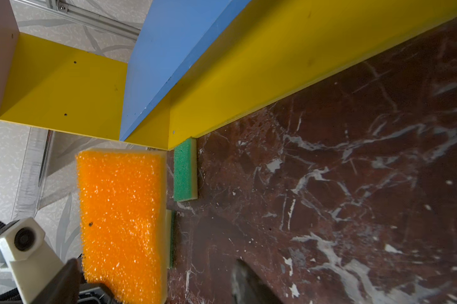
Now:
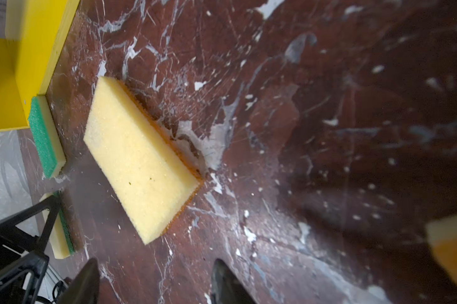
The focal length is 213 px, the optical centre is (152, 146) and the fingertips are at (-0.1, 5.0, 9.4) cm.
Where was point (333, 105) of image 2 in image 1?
out of view
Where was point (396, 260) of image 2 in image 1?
out of view
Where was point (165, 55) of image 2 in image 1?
[359, 202]
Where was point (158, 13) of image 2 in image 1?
[365, 169]
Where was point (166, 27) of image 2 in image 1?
[369, 184]
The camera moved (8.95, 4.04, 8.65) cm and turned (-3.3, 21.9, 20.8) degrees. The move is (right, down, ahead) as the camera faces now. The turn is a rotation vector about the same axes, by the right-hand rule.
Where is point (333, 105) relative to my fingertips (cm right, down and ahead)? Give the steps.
In image 1: out of view, so can't triangulate
Depth by eye ≈ 8.5 cm
Right of the camera = (x - centre x) × depth / focal length = (333 - 152) × 8.5 / 213 = 7.2 cm
Down from the camera = (y - centre y) × depth / focal length = (105 - 146) × 8.5 / 213 = -1.6 cm
Offset = (right, down, depth) - fingertips = (7.2, -1.6, 8.5) - (-0.1, 5.0, 9.4) = (7.3, -6.6, -0.9) cm
Between the fingers? no
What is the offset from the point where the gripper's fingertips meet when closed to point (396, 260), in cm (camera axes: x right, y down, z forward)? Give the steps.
In image 1: out of view, so can't triangulate
Depth by eye ≈ 7.9 cm
Right of the camera ≈ 9.1 cm
Down from the camera ≈ 3.9 cm
Offset = (right, down, depth) - fingertips = (9.1, 3.9, 7.9) - (-0.1, 5.0, 9.4) = (9.2, -1.1, -1.5) cm
Between the fingers? no
